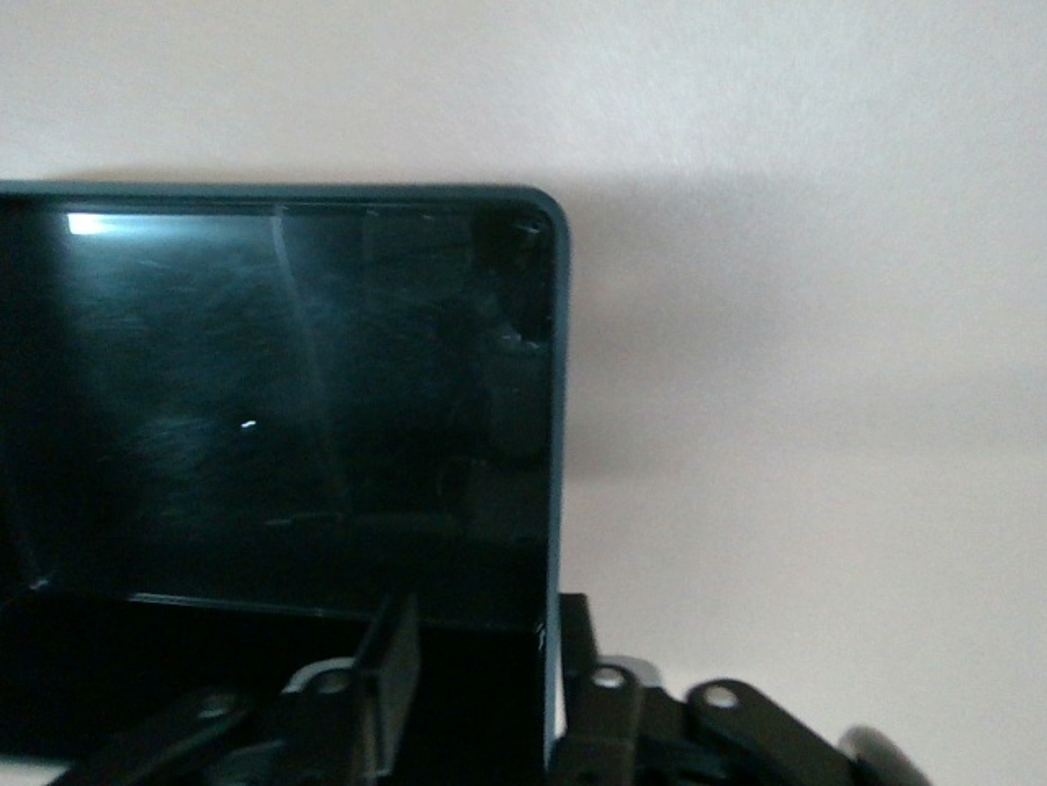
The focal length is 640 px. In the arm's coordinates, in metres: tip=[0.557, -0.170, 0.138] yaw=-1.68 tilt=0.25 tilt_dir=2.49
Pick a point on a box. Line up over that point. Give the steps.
Box: at (557, 411)
Where the gripper would land: (541, 424)
Offset right in the picture ≈ 0.013 m
Offset up in the picture ≈ 0.036 m
Picture right, in the arm's axes = (cos(yaw), sin(yaw)) = (cos(-1.68), sin(-1.68)) = (-0.109, -0.994)
Picture up, in the arm's axes = (-sin(yaw), cos(yaw)) = (0.994, -0.109)
Move = offset right * picture right + offset up * picture up = 0.013 * (-0.109, -0.994) + 0.036 * (0.994, -0.109) = (0.034, -0.017) m
Goal = tip + move = (0.557, -0.170) + (0.034, -0.017) = (0.591, -0.187) m
Length of the move = sqrt(0.034^2 + (-0.017)^2) = 0.038 m
Already lined up (within 0.02 m)? 0.038 >= 0.02, so no
